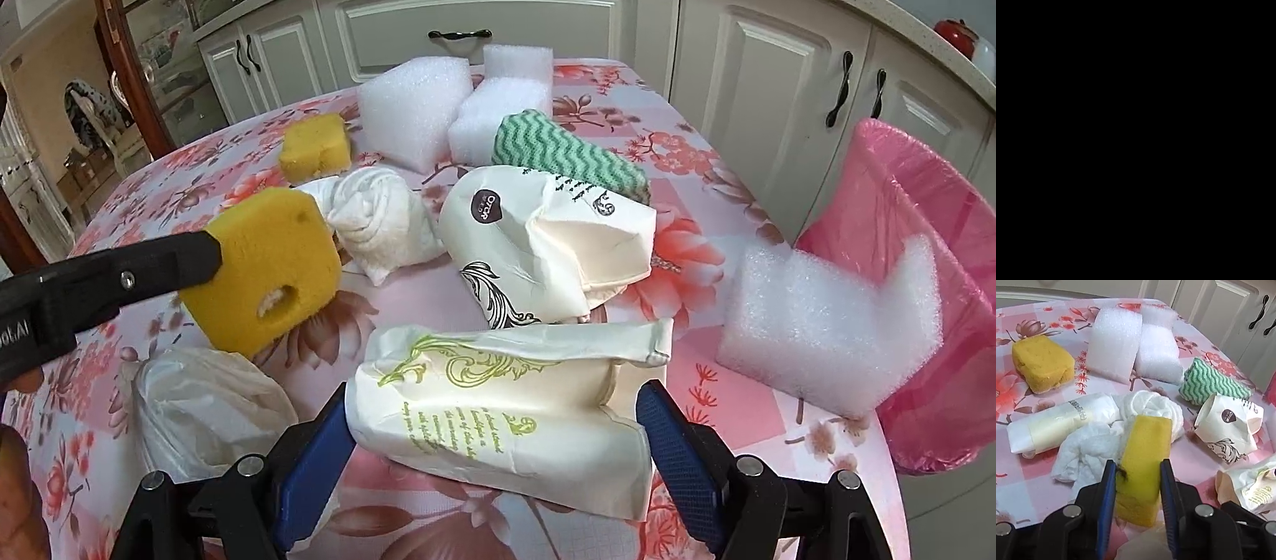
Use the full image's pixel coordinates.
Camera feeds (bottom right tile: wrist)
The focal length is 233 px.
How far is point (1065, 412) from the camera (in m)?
0.176
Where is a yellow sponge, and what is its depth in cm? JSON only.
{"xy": [1145, 460], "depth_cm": 12.9}
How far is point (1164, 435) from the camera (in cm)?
14.2
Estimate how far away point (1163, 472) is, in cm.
11.3
